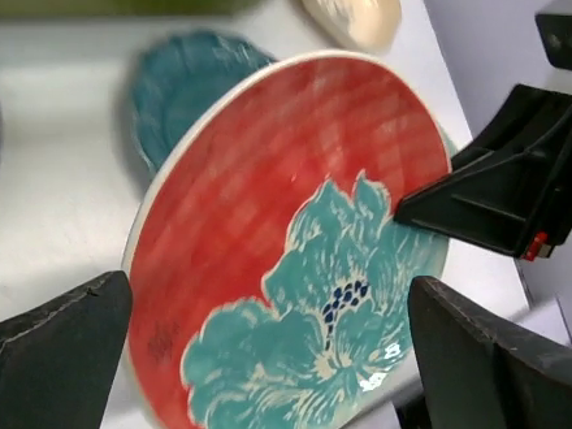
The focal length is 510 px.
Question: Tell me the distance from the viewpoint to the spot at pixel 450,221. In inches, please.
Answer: 12in

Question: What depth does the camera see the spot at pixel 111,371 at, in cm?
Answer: 14cm

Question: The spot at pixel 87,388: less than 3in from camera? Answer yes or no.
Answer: No

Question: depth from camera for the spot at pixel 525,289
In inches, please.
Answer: 31in

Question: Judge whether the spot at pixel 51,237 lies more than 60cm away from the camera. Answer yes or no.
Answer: No

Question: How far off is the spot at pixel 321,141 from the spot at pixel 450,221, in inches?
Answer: 4in

